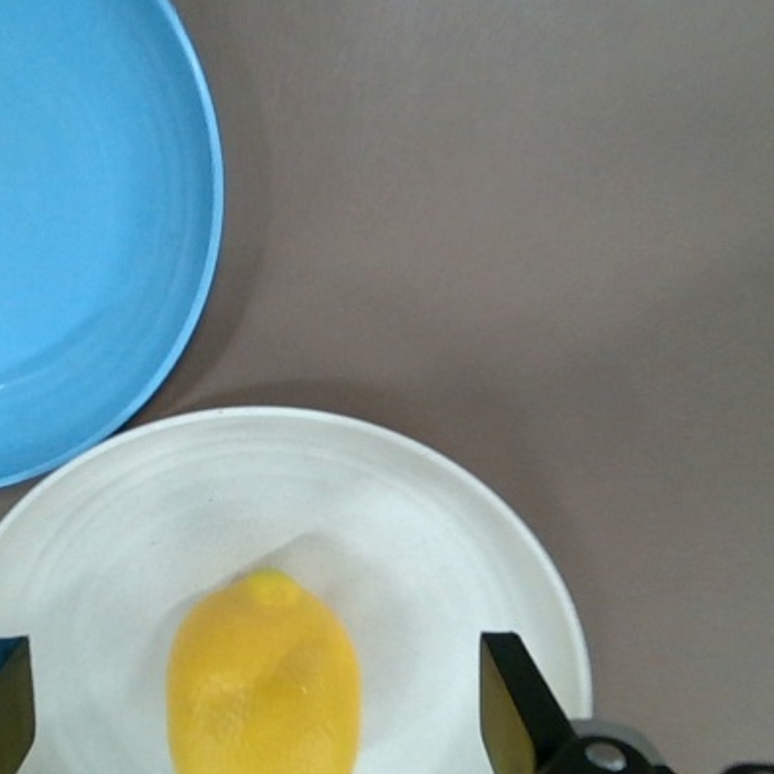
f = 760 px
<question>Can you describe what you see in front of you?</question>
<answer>A yellow lemon sits on a white plate between my gripper's fingers, with part of a blue plate beside it on a brownish-grey surface.</answer>
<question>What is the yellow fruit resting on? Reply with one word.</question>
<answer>Plate</answer>
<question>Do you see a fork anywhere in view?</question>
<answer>No, there's no fork.</answer>
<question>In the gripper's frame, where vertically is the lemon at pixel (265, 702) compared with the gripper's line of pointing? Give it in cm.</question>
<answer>5.0 centimetres down.</answer>
